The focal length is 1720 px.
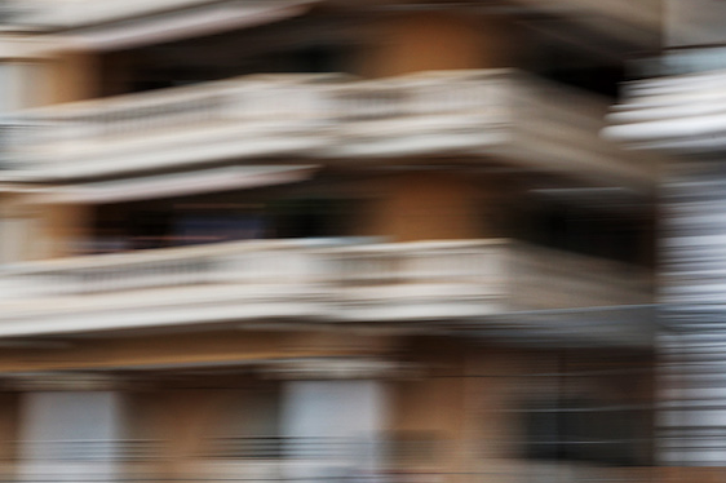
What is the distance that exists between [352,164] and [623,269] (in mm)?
4069

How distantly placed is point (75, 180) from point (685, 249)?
9153mm

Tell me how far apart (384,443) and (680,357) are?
508 centimetres

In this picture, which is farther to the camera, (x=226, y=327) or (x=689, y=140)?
(x=226, y=327)

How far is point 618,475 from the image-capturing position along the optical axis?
15802mm

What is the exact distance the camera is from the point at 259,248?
20.6m

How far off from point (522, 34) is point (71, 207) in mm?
6644

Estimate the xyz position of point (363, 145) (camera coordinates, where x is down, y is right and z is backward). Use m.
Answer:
(-1.15, 0.00, -20.87)

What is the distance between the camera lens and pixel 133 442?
2268cm

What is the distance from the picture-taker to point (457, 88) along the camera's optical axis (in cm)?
2058

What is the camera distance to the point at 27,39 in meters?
24.2

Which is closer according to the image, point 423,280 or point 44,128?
point 423,280

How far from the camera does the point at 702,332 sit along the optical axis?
620 inches

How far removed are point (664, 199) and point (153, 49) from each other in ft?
25.1

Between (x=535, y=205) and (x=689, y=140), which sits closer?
(x=689, y=140)

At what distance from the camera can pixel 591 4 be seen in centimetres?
2179

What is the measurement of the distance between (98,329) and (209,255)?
2015 mm

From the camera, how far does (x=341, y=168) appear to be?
2129 cm

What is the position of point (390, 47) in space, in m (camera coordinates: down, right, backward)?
(-2.39, 0.33, -21.52)

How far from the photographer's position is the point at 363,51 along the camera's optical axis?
2192cm

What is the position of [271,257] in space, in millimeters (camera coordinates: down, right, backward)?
(191, -1081, -20466)
